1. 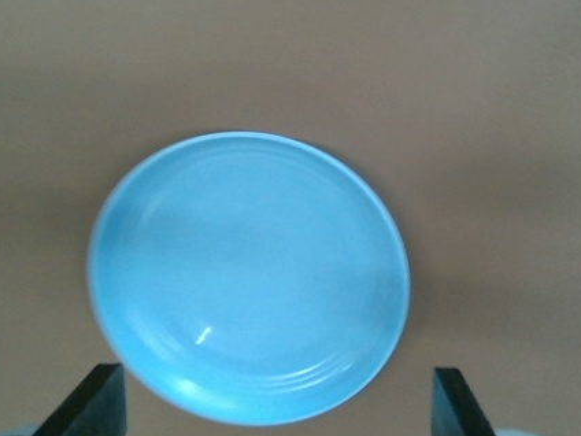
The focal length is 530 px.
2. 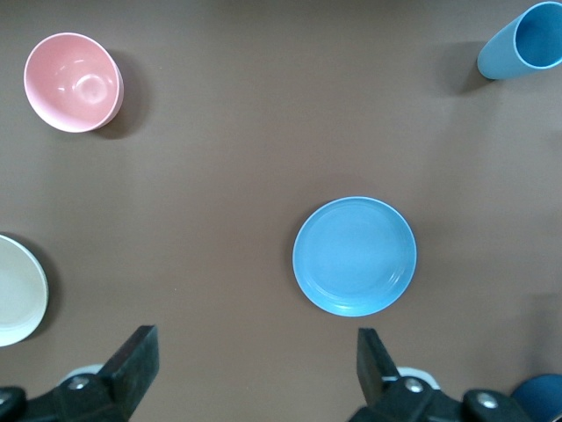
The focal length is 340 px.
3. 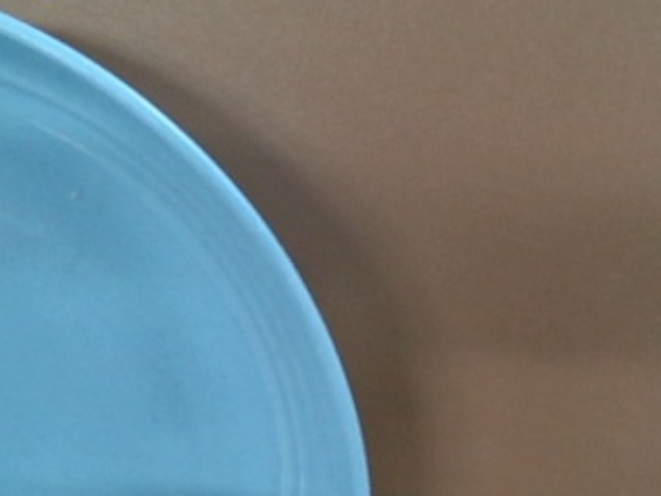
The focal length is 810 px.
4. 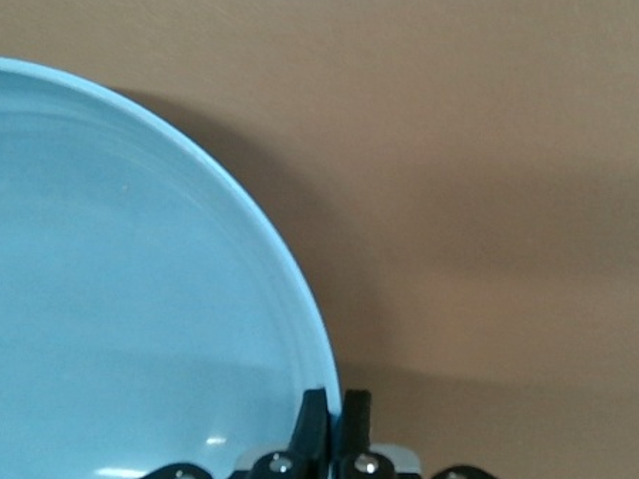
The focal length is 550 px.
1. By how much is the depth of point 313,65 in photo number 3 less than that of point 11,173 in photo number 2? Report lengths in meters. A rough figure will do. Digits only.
0.39
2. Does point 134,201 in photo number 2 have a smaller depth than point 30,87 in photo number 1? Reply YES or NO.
NO.
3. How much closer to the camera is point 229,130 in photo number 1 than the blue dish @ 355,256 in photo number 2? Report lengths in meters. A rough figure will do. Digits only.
0.24
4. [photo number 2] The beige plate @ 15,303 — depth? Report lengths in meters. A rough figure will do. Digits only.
0.57
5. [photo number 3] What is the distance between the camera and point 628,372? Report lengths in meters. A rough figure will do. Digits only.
0.16
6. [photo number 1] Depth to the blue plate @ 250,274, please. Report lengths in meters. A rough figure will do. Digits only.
0.35
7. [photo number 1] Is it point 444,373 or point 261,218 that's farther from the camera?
point 261,218
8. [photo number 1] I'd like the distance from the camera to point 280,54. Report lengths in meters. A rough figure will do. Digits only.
0.31
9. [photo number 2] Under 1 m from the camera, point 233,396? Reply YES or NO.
YES.
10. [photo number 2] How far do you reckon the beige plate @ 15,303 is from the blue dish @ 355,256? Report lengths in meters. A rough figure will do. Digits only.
0.58
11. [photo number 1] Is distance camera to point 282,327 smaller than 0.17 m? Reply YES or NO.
NO.
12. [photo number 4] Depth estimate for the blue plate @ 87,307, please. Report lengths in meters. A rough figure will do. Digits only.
0.18
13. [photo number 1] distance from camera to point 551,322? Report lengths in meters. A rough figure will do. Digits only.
0.34
